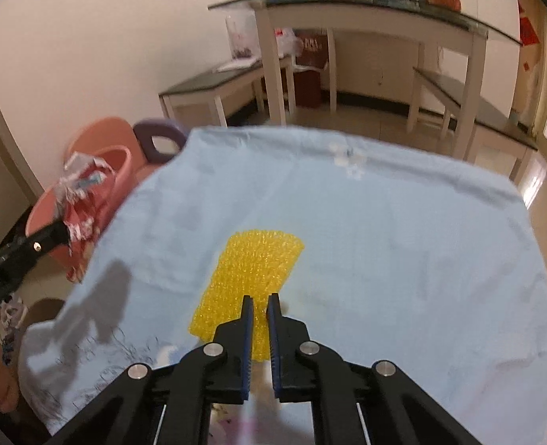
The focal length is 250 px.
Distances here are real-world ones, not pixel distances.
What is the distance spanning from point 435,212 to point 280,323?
21.9 cm

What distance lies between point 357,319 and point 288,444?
0.325 ft

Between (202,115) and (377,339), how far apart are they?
1359mm

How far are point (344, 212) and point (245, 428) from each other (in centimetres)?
20.2

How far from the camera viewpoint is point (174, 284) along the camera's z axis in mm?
193

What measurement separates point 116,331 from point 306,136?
0.314 meters

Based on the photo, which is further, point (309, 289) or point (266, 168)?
point (266, 168)

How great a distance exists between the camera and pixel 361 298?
16.9cm

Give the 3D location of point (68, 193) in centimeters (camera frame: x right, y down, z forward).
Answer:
(-13.7, -2.3, 12.1)

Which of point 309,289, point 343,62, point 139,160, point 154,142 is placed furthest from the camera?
point 343,62

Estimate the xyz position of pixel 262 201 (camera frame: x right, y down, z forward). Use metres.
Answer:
(-0.011, -0.022, 0.254)

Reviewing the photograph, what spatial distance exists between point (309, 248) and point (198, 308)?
10.6 centimetres

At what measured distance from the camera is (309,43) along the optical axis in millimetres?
1313

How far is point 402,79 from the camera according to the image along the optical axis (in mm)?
1351

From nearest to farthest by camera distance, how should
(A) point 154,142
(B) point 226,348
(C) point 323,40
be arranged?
(B) point 226,348 → (A) point 154,142 → (C) point 323,40

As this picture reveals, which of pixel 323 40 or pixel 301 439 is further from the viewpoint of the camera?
pixel 323 40

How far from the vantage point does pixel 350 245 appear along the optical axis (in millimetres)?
205

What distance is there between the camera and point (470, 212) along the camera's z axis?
0.213 metres

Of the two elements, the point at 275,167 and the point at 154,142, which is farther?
the point at 154,142

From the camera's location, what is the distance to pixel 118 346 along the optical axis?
153 mm

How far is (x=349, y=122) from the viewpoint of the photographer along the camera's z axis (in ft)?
4.779

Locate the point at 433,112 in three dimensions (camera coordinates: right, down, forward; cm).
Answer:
(116.9, -82.3, 138.1)

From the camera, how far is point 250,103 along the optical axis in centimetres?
163.8
